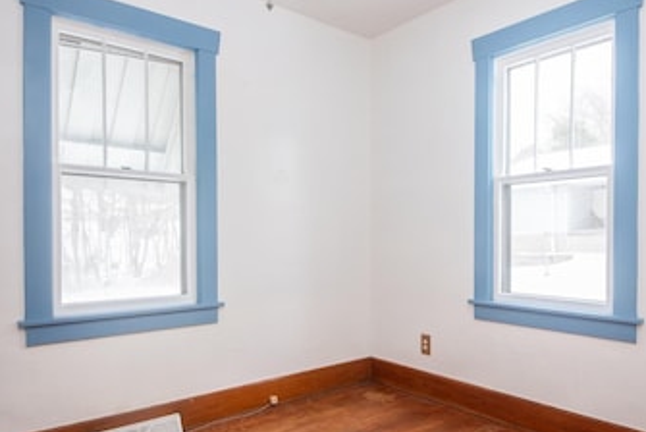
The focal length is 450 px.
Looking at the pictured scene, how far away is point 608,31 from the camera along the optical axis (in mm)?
2196

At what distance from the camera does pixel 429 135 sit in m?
3.11

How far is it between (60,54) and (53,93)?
245mm

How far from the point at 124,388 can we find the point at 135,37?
193 cm

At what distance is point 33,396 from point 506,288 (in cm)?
257

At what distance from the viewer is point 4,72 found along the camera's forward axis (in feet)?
7.71

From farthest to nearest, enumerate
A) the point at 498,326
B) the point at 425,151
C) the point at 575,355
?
the point at 425,151, the point at 498,326, the point at 575,355

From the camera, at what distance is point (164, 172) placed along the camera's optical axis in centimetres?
282

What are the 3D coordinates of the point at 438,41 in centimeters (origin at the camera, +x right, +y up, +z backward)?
(83, 121, -304)

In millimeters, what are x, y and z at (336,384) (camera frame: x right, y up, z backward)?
(134, -1228, -3332)

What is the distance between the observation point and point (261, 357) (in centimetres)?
305

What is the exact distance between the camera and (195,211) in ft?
9.41

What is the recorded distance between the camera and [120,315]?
2.59 metres

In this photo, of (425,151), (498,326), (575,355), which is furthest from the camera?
(425,151)

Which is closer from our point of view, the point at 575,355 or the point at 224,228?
the point at 575,355

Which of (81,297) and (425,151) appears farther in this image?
(425,151)

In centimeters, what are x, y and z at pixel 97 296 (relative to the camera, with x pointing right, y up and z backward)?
(-118, -43, -265)

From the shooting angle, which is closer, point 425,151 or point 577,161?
point 577,161

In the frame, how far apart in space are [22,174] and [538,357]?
2819 mm

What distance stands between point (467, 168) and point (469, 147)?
0.45ft

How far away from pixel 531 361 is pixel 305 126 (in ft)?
6.98

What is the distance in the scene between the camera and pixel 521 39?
8.26 ft

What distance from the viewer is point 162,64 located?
9.36 feet
